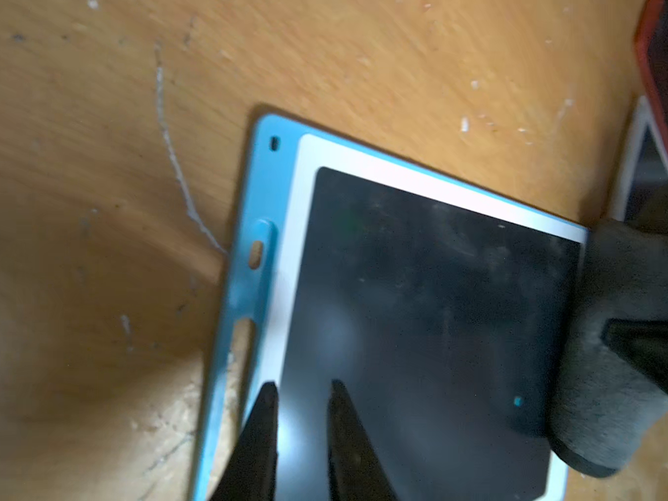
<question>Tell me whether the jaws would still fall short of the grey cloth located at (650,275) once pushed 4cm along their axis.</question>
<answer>yep</answer>
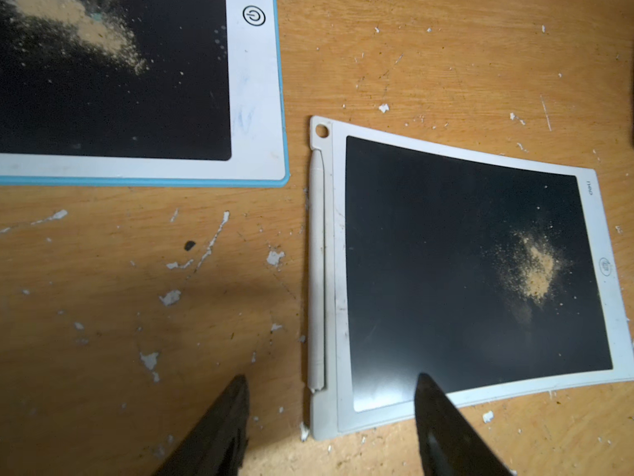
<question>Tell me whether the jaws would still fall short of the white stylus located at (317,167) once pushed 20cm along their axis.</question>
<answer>nope</answer>
